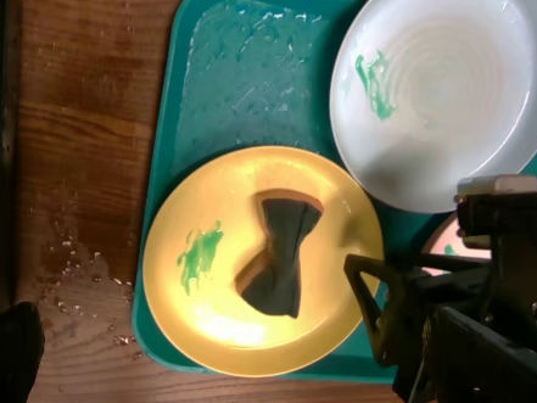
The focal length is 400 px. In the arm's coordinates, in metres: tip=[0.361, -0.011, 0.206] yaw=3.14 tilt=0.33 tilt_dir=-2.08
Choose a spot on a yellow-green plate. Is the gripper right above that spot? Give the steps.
Yellow-green plate: at (205, 239)
Where the gripper would land: (189, 186)
Offset right in the image ≈ 0.012 m
Offset up in the image ≈ -0.044 m
Image right, in the arm's axes = (cos(yaw), sin(yaw)) = (cos(3.14), sin(3.14)) = (-1.000, 0.002)
Image up, in the arm's axes = (-sin(yaw), cos(yaw)) = (-0.002, -1.000)
Move = offset right * image right + offset up * image up = 0.012 * (-1.000, 0.002) + (-0.044) * (-0.002, -1.000) = (-0.012, 0.044) m
New position = tip + move = (0.361, -0.011) + (-0.012, 0.044) = (0.349, 0.033) m
Length of the move = sqrt((-0.012)^2 + 0.044^2) = 0.046 m
Lined up (within 0.02 m)? 0.046 >= 0.02, so no
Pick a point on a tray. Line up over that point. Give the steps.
Tray: at (259, 29)
Where the gripper would land: (189, 186)
Offset right in the image ≈ 0.053 m
Offset up in the image ≈ 0.114 m
Image right, in the arm's axes = (cos(yaw), sin(yaw)) = (cos(3.14), sin(3.14)) = (-1.000, 0.002)
Image up, in the arm's axes = (-sin(yaw), cos(yaw)) = (-0.002, -1.000)
Move = offset right * image right + offset up * image up = 0.053 * (-1.000, 0.002) + 0.114 * (-0.002, -1.000) = (-0.053, -0.114) m
New position = tip + move = (0.361, -0.011) + (-0.053, -0.114) = (0.308, -0.125) m
Length of the move = sqrt((-0.053)^2 + (-0.114)^2) = 0.126 m
Lined up before moving (within 0.02 m)? 0.126 >= 0.02, so no
